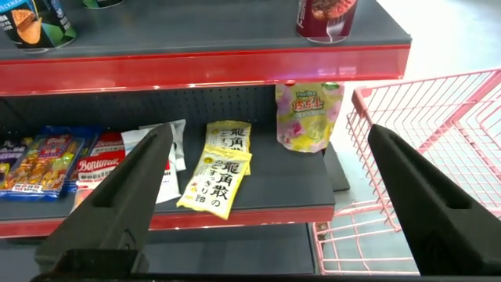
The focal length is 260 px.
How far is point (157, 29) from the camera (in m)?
0.329
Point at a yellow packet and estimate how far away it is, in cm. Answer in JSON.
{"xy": [213, 185], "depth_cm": 62.6}
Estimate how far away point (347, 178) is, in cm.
120.1
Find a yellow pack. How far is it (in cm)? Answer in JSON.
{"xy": [308, 101], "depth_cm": 64.7}
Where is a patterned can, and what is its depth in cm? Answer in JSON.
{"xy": [326, 16], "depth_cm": 27.2}
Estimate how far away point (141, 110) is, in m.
0.754
